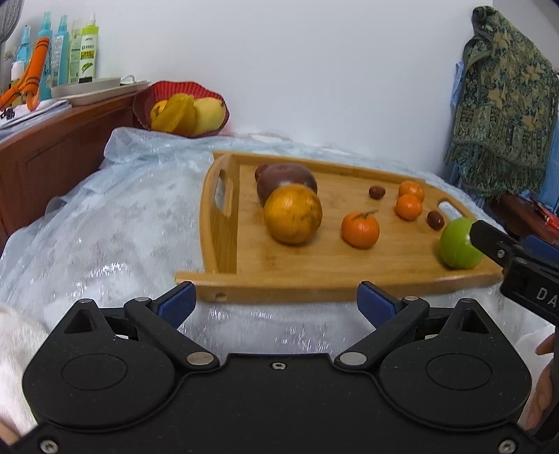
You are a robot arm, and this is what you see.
Q: Along the camera's viewing axis, how much farther is pixel (427, 162) than pixel (430, 263)? Roughly is fine.
A: 52 centimeters
Q: Which is at a greater distance from the camera, pixel (252, 349) or pixel (363, 216)?
A: Pixel (363, 216)
Q: With pixel (101, 273) as zero, what's the depth of pixel (314, 116)? Roughly is fine.
A: 50 centimeters
Q: distance from camera to pixel (256, 138)? Roughly is fine.
A: 62 centimeters
